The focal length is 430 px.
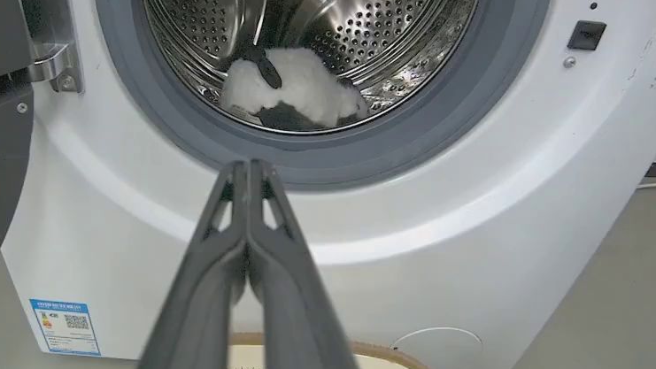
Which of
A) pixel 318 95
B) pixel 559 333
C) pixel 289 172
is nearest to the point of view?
pixel 289 172

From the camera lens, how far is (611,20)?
37.0 centimetres

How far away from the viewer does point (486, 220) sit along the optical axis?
451 millimetres

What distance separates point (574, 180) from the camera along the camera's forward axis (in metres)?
0.432

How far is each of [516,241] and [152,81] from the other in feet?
1.264

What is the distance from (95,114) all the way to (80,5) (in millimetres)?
97

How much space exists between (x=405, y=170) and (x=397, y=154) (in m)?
0.023

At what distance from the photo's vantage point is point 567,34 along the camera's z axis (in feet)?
1.230

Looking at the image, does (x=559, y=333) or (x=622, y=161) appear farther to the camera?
(x=559, y=333)

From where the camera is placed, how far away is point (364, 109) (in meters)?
0.489

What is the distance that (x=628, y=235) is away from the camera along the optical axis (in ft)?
3.095

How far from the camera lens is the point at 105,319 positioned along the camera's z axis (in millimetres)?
511

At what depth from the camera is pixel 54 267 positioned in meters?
0.458

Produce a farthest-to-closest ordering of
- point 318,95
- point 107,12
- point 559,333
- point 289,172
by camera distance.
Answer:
point 559,333, point 318,95, point 289,172, point 107,12

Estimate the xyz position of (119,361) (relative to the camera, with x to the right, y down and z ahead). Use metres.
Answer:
(-0.290, 0.249, 0.578)

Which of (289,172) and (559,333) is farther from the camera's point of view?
(559,333)

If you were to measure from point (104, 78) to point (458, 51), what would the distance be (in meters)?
0.322

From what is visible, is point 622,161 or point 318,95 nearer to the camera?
point 622,161

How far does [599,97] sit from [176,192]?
1.281 feet

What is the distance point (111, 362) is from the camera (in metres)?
0.573

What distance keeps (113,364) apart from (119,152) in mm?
343

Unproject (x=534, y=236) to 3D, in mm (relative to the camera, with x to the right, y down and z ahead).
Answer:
(203, 52, 470)

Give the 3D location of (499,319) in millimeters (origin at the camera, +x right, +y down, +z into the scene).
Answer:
(198, 158, 547)
